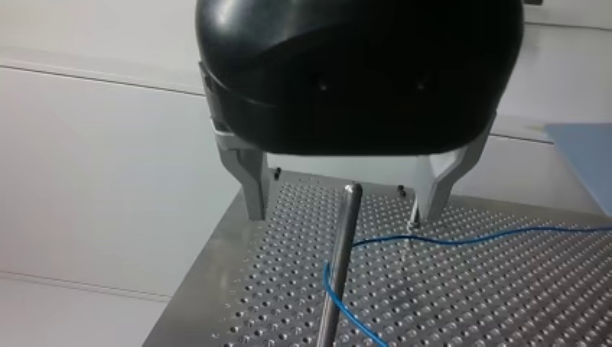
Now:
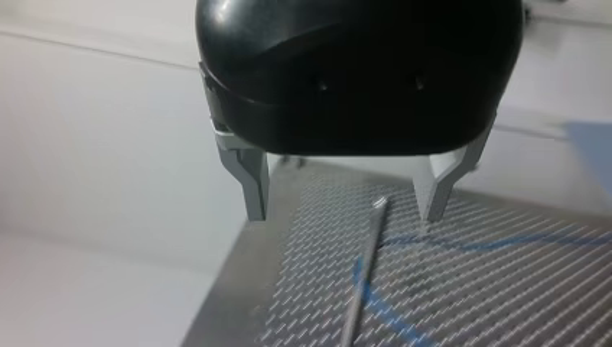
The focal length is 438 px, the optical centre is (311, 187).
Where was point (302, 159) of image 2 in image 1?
[280, 171]
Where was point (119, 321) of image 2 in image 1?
out of view
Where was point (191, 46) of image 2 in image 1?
[165, 64]
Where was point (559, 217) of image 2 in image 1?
[549, 217]
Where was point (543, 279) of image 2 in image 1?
[538, 280]
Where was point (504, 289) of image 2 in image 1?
[497, 292]
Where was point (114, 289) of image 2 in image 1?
[89, 320]
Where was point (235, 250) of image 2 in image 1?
[199, 262]
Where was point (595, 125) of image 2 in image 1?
[578, 126]
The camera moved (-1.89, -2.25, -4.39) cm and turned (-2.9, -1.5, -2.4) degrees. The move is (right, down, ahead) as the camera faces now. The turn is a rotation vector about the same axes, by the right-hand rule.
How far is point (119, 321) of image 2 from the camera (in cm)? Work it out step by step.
In image 1: out of view, so can't triangulate
Depth by eye: about 124.5 cm
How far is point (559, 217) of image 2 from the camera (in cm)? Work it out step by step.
In image 1: (549, 217)
Lens distortion: small
Corrected for the turn = (549, 217) rotated by (2.9, 1.5, 2.4) degrees = (562, 205)
Disparity in y = 205 - 217 = -12 px
Pixels from centre = 205 - 187 = 18 px
Depth = (focal length * move down - pixels from centre * move ahead) / disparity = (438 * (-2.25) - 18 * (-4.39)) / (-12) = (-985.5 - (-79.02)) / (-12) = -906.48 / (-12) = 75.5 cm
